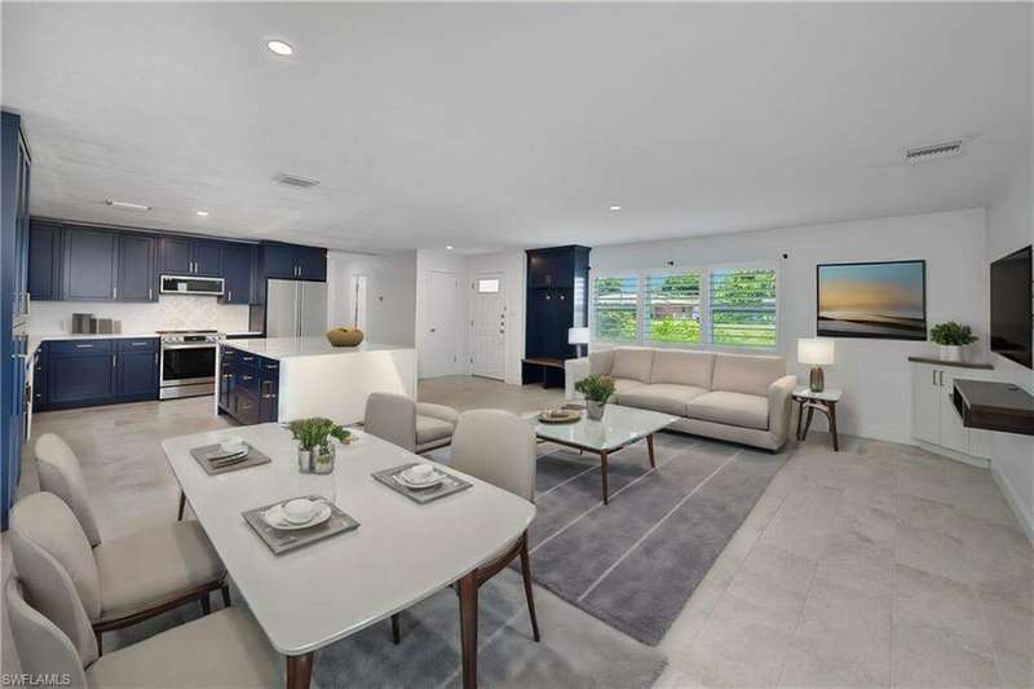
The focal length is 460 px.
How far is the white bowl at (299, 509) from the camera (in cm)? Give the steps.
Edge pixels: (281, 507), (318, 507)
Real span ≈ 11.8 cm
Apparent span = 318 - 281 = 37 px
Distance = focal length × real span / apparent span = 460 × 11.8 / 37 = 146.7 cm
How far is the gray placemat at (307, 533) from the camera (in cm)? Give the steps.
Edge pixels: (242, 515), (358, 526)
Real span ≈ 35.7 cm
Apparent span = √((358 - 242)² + (526 - 515)²) = 117 px
Distance = focal length × real span / apparent span = 460 × 35.7 / 117 = 140.4 cm
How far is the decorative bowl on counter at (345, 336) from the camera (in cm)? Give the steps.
Edge pixels: (326, 336), (364, 336)
Real span ≈ 40.3 cm
Apparent span = 364 - 326 = 38 px
Distance = focal length × real span / apparent span = 460 × 40.3 / 38 = 487.8 cm
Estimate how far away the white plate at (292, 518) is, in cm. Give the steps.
Edge pixels: (262, 518), (331, 511)
Real span ≈ 22.0 cm
Apparent span = √((331 - 262)² + (518 - 511)²) = 69 px
Distance = focal length × real span / apparent span = 460 × 22.0 / 69 = 146.7 cm
